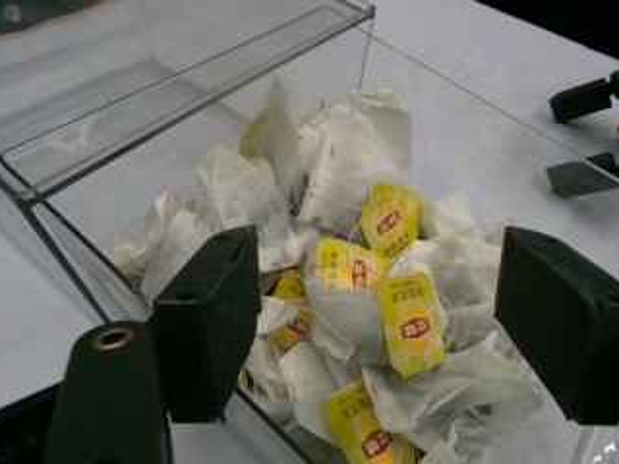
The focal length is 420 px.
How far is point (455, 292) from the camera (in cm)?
16.7
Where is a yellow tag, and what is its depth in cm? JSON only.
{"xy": [409, 302], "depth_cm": 14.6}
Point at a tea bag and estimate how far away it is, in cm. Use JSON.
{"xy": [188, 232], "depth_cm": 16.1}
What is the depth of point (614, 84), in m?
0.309
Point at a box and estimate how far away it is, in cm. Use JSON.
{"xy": [66, 147], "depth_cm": 11.5}
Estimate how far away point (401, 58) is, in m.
0.180
